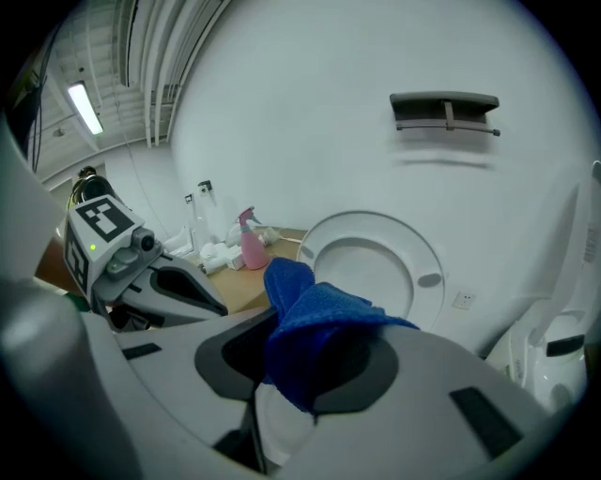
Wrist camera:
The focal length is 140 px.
> Which object, the spot at (x=218, y=222) or the spot at (x=271, y=147), has more distance to the camera? Format: JSON
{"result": "spot at (x=218, y=222)"}
> Which object, the spot at (x=431, y=236) or the spot at (x=283, y=175), has more distance to the camera? Format: JSON
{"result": "spot at (x=283, y=175)"}
> Which object, the spot at (x=268, y=247) or the spot at (x=319, y=161), has more distance to the camera? Format: JSON
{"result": "spot at (x=268, y=247)"}
